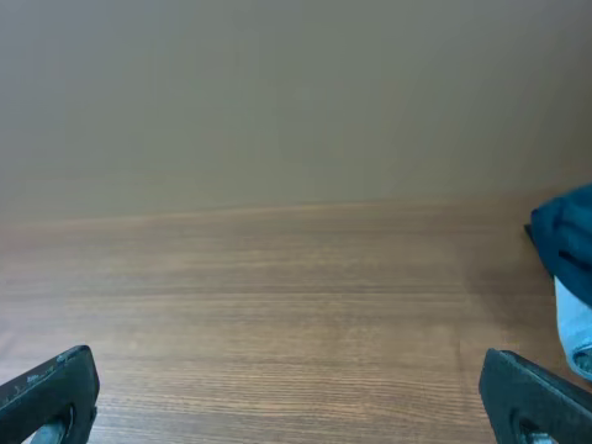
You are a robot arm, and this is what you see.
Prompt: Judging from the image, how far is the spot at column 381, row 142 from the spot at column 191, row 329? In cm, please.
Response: 36.3 centimetres.

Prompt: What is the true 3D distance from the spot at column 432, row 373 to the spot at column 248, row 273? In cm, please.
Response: 24.1 centimetres.

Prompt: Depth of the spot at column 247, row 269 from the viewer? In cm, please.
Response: 48.7 centimetres.

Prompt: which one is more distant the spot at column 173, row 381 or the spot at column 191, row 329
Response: The spot at column 191, row 329.

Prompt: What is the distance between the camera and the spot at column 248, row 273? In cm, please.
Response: 48.1 centimetres.

